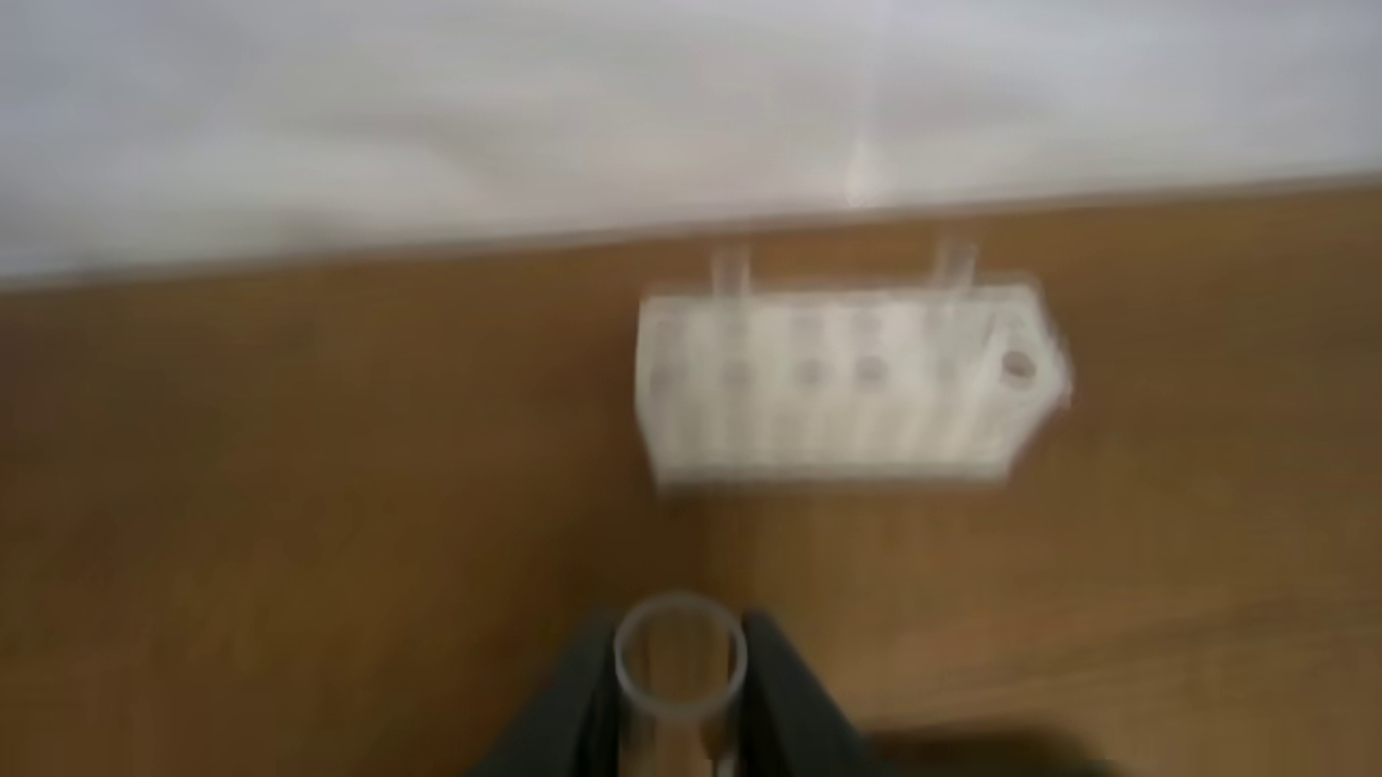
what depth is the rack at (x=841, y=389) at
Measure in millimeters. 315
